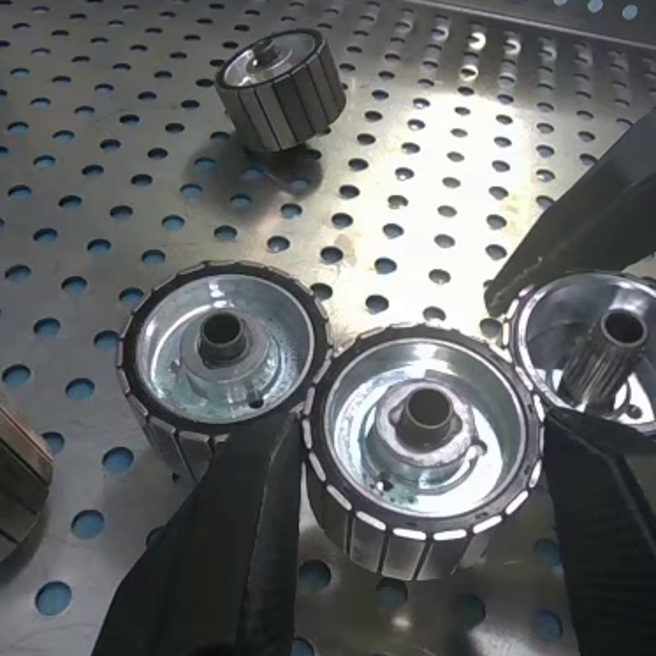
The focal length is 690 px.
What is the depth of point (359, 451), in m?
0.111
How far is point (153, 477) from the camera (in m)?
0.140
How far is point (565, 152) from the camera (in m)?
0.233
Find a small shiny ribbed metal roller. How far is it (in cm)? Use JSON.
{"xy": [280, 88], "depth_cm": 19.4}
